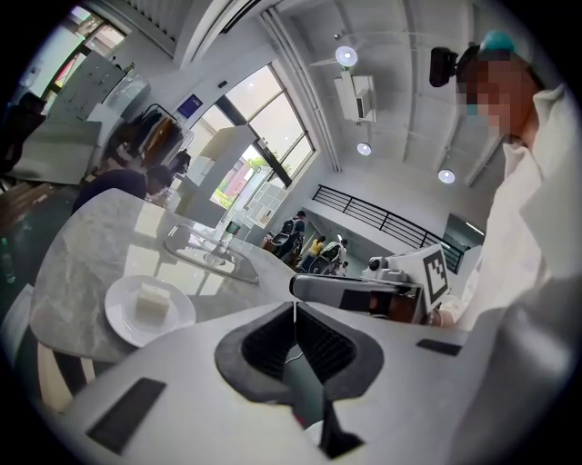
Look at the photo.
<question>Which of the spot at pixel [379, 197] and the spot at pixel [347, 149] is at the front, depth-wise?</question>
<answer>Of the spot at pixel [379, 197] and the spot at pixel [347, 149], the shallower in depth is the spot at pixel [379, 197].</answer>
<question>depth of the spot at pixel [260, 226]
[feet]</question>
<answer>The scene depth at the spot at pixel [260, 226] is 10.7 feet.</answer>
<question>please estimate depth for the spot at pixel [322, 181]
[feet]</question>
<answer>In this image, the depth of the spot at pixel [322, 181] is roughly 19.5 feet.</answer>
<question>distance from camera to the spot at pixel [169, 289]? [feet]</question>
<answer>The camera sees the spot at pixel [169, 289] at a depth of 0.7 feet.</answer>
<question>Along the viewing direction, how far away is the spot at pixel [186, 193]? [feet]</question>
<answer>The spot at pixel [186, 193] sits 5.5 feet from the camera.</answer>
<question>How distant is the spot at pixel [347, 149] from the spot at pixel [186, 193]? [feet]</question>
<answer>Between the spot at pixel [186, 193] and the spot at pixel [347, 149], the distance is 21.7 feet.</answer>
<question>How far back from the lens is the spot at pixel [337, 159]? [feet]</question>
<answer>The spot at pixel [337, 159] lies at roughly 17.2 feet from the camera.</answer>
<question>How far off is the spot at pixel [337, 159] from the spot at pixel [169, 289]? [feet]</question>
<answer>The distance from the spot at pixel [169, 289] to the spot at pixel [337, 159] is 20.9 feet.</answer>
